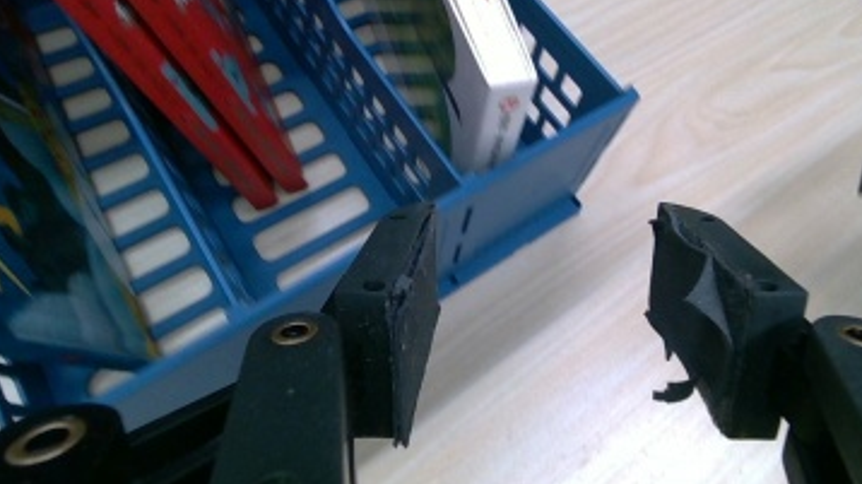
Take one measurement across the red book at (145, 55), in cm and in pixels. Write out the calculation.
Real span ≈ 1.3 cm
Edge pixels: (126, 73), (158, 44)
Apparent span = √((158 - 126)² + (73 - 44)²) = 43 px
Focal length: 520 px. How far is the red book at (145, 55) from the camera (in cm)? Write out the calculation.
Depth = focal length × real span / apparent span = 520 × 1.3 / 43 = 15.7 cm
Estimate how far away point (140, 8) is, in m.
0.144
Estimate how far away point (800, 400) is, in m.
0.070
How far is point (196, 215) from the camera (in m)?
0.186
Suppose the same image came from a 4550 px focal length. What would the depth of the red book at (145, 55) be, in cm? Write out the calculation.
Depth = focal length × real span / apparent span = 4550 × 1.3 / 43 = 137.6 cm
